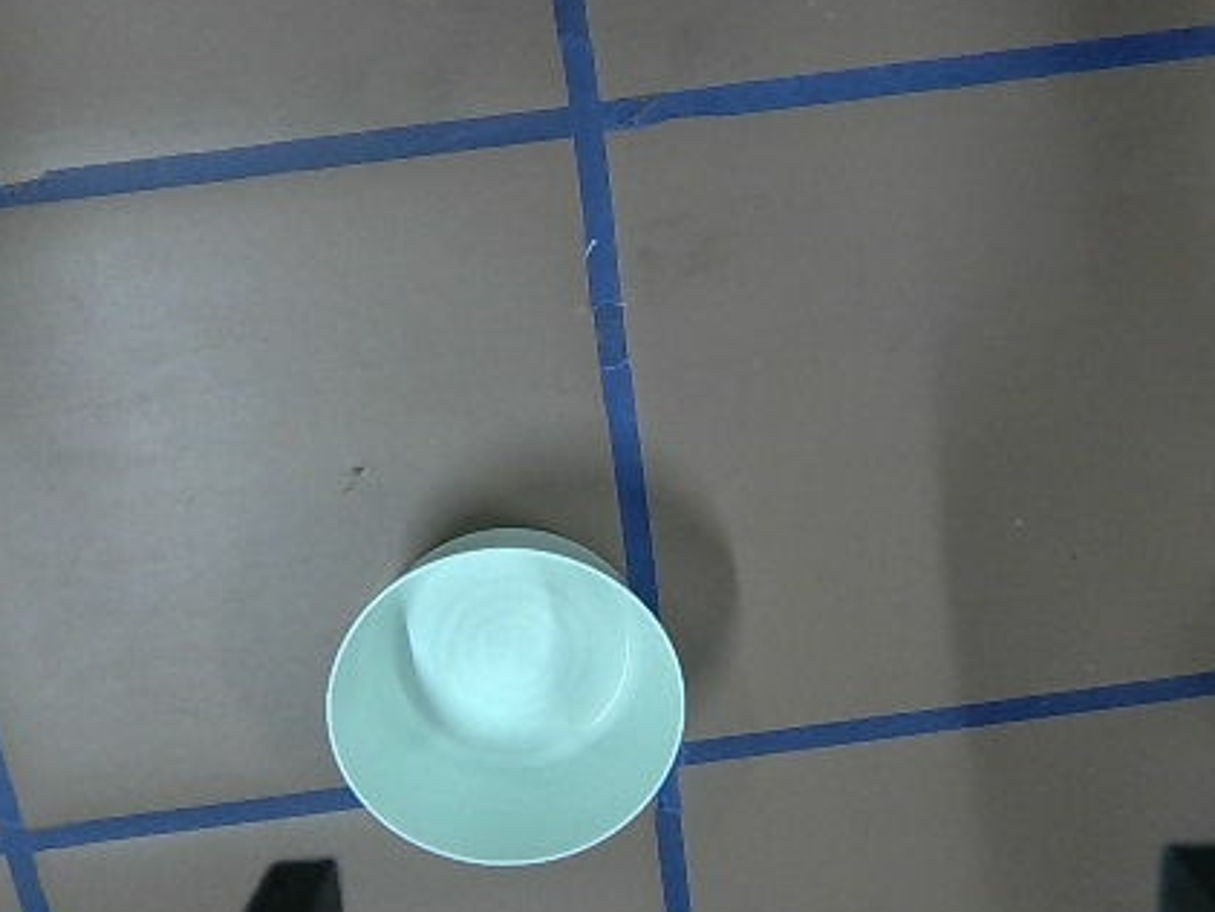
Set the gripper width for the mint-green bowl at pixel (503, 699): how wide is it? 11.9 cm wide.
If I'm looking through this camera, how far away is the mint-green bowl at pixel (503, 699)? Close to 48.9 cm.
